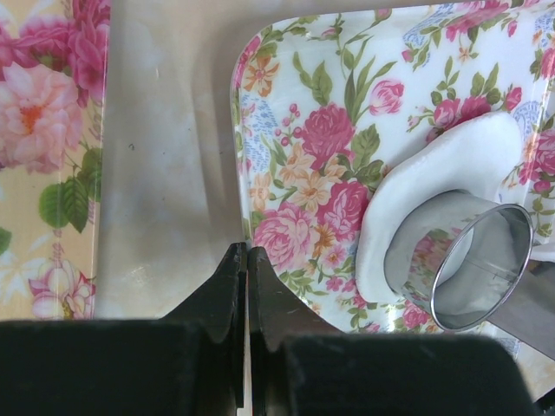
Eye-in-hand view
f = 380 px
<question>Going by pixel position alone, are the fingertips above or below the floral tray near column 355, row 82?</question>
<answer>The fingertips appear below the floral tray near column 355, row 82 in the frame.</answer>
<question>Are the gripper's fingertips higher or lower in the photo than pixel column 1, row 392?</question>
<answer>In the photo, the gripper's fingertips appear higher than pixel column 1, row 392.</answer>
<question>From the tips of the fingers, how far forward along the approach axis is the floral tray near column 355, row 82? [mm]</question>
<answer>It's 58mm.</answer>
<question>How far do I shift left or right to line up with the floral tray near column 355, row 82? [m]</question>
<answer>Approximately 0.045m right.</answer>
